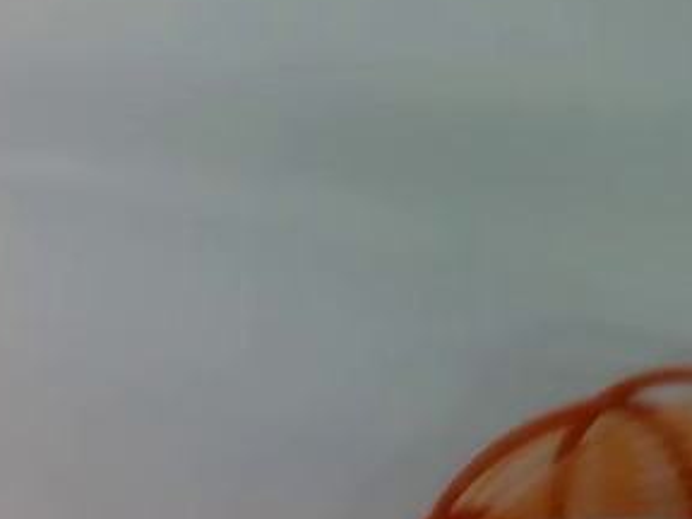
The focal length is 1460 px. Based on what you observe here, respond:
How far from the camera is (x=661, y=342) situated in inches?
13.11

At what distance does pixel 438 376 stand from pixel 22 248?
0.122m

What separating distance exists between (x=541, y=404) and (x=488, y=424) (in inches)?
0.50

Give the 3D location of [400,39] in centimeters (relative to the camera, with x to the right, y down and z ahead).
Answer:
(1.5, -6.1, 40.1)

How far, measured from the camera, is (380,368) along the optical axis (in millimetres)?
348

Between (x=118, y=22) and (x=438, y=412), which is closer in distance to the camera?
(x=438, y=412)

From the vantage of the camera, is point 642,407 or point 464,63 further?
point 464,63

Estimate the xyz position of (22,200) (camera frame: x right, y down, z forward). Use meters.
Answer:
(-0.088, -0.016, 0.403)

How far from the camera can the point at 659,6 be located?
385 mm

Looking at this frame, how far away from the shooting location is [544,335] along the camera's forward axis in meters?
0.341

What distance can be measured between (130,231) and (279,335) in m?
0.056

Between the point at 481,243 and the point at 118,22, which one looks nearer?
the point at 481,243

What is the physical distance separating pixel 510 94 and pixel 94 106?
0.390 feet

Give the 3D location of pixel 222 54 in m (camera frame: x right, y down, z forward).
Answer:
(-0.035, -0.058, 0.414)

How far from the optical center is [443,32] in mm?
398

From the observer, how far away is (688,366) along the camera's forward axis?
1.074 feet

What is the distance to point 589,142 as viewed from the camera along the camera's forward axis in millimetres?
367

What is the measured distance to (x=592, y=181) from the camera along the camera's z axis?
0.361m

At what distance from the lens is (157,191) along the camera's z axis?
39.3 cm

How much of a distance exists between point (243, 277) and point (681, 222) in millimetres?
110
